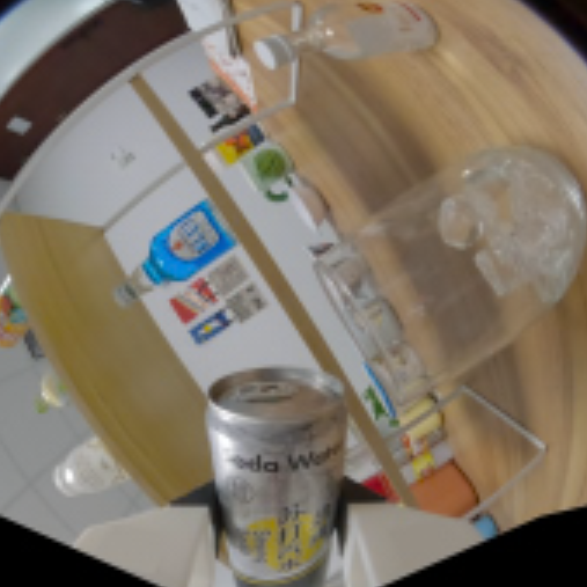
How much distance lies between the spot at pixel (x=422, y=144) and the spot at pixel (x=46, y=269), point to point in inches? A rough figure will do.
13
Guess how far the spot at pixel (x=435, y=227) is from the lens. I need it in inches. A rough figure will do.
3
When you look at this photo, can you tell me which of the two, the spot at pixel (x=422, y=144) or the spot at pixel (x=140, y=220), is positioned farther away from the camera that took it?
spot at pixel (x=140, y=220)
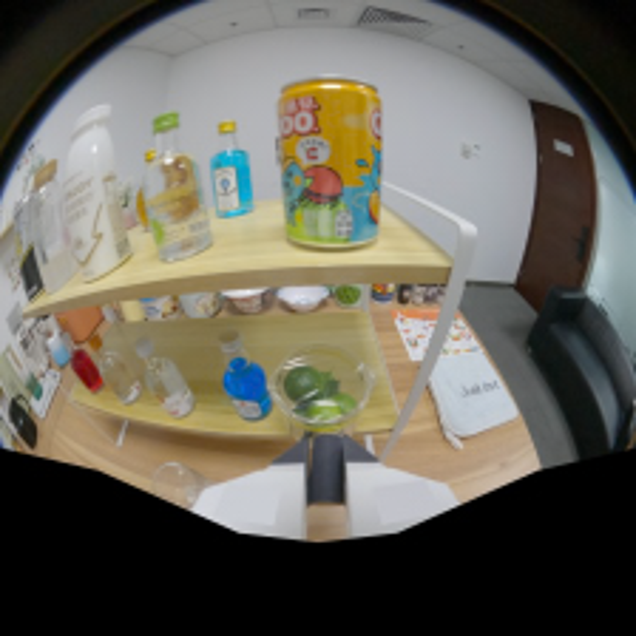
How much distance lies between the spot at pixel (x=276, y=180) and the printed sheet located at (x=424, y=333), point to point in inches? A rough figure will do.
65
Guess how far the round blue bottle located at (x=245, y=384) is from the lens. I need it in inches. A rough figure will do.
8
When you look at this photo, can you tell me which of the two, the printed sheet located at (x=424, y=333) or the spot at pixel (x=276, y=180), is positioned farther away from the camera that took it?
spot at pixel (x=276, y=180)
